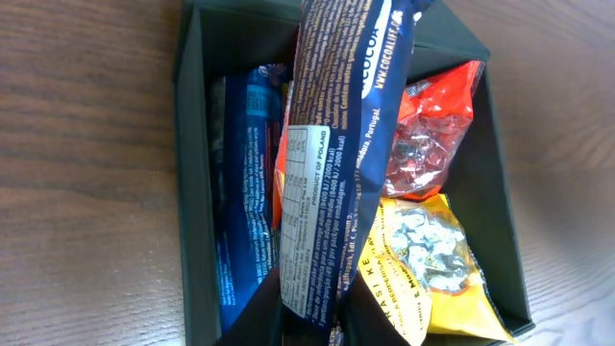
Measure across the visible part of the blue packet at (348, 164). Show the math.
Real size ~ 2.3 cm
Edges: (287, 149), (385, 173)
Apparent size = sqrt((385 - 287)**2 + (173 - 149)**2) = 101 px
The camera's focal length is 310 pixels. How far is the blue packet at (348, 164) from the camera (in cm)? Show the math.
Depth = focal length * real size / apparent size = 310 * 2.3 / 101 = 7.1 cm
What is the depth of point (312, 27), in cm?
7.6
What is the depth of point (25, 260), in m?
0.15
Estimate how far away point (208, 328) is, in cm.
12.5
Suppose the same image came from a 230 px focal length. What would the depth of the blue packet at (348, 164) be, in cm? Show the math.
Depth = focal length * real size / apparent size = 230 * 2.3 / 101 = 5.2 cm
